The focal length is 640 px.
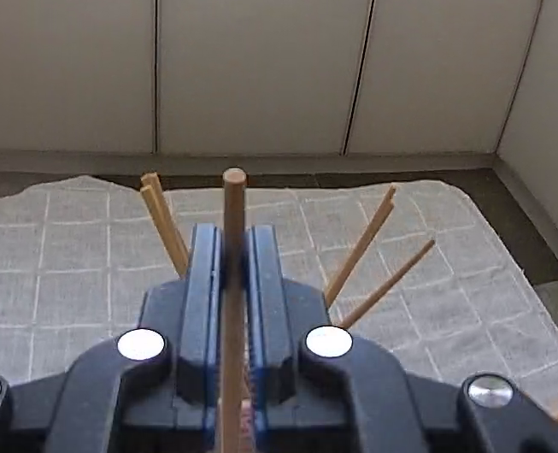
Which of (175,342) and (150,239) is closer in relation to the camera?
(175,342)

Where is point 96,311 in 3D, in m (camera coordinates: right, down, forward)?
(-0.163, 0.083, 0.463)

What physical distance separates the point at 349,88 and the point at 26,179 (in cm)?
68.5

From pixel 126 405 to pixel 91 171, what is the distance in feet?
3.39

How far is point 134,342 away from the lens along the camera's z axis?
0.238 ft

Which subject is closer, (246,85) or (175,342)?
(175,342)

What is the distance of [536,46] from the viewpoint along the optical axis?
100.1 centimetres

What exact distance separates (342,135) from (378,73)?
151 millimetres

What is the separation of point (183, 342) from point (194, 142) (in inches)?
38.34

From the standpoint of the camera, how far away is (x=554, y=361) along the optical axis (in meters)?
0.47

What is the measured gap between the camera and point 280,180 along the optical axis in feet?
3.69

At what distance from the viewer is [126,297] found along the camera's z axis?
483 millimetres

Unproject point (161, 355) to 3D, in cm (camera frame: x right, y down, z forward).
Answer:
(-1.6, 1.8, 7.1)

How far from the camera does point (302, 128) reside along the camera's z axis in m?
1.04

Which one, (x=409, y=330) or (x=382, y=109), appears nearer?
(x=409, y=330)

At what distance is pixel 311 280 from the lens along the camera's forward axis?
1.753 ft

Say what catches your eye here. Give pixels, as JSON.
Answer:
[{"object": "desk", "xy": [427, 254]}]

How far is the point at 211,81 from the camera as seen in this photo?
937mm
